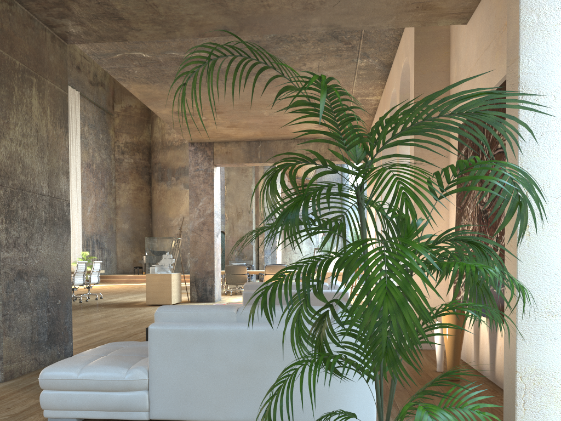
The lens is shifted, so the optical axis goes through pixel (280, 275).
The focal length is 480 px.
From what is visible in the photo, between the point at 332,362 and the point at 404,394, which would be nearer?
the point at 332,362

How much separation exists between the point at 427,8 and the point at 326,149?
6.99 m

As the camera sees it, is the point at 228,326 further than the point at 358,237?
Yes

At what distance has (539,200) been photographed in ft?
6.03

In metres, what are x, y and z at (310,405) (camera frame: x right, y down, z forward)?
(0.17, 0.75, 2.80)

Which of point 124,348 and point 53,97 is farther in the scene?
point 53,97

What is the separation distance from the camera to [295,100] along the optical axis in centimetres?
858

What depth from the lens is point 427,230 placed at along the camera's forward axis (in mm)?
5341

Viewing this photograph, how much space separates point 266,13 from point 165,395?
3.51m

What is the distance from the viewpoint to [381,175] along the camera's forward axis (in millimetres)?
1607

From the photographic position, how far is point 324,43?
20.8 feet

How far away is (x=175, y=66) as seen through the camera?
7053mm

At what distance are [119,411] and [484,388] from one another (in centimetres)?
269

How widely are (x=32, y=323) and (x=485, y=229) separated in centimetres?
403

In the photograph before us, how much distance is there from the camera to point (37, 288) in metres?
4.48

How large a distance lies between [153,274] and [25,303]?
656 cm

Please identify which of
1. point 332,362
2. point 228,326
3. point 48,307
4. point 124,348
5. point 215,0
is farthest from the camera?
point 48,307

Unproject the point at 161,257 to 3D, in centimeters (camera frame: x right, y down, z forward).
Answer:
(-1063, -158, 4296)

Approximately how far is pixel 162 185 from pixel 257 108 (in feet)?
58.5

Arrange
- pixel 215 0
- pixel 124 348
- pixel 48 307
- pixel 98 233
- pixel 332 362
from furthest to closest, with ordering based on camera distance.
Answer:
pixel 98 233
pixel 48 307
pixel 215 0
pixel 124 348
pixel 332 362

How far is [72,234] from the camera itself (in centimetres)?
2115

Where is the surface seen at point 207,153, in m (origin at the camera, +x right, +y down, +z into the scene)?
(-1.76, -2.94, 11.56)

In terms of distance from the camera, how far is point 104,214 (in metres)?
24.6
